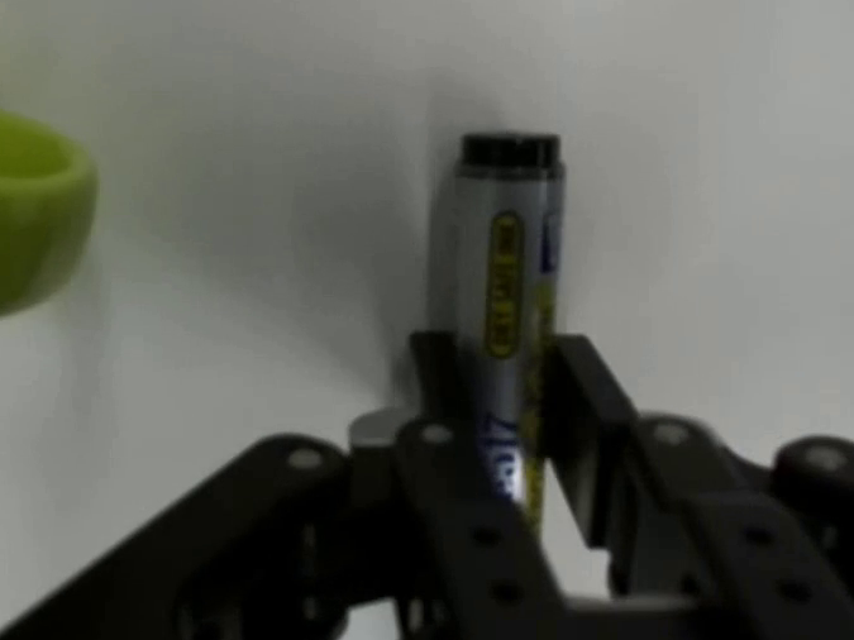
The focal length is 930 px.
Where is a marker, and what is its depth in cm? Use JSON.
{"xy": [511, 170], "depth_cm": 15.5}
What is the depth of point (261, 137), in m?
0.169
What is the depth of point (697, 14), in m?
0.163
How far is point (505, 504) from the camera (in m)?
0.104
